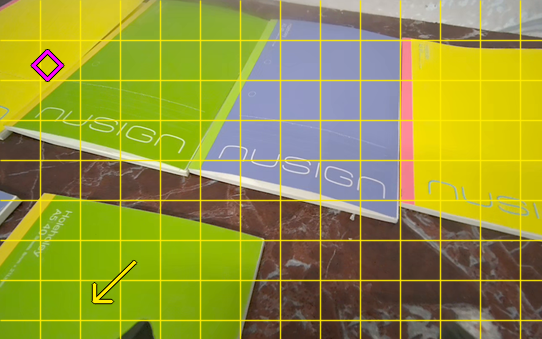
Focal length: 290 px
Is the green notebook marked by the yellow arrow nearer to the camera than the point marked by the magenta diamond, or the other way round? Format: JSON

{"answer": "green notebook marked by the yellow arrow"}

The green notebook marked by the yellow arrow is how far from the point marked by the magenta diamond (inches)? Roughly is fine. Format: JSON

{"answer_in": 9}

